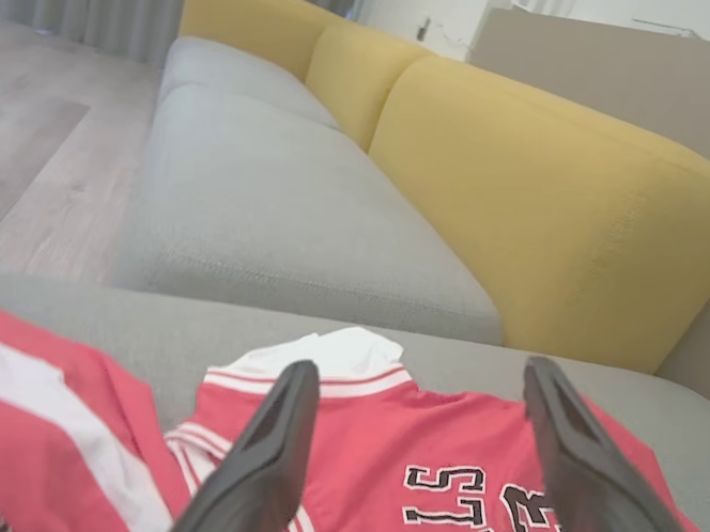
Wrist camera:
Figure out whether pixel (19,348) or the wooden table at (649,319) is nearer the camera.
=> no wooden table in this image
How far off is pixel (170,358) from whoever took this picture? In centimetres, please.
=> 40.9
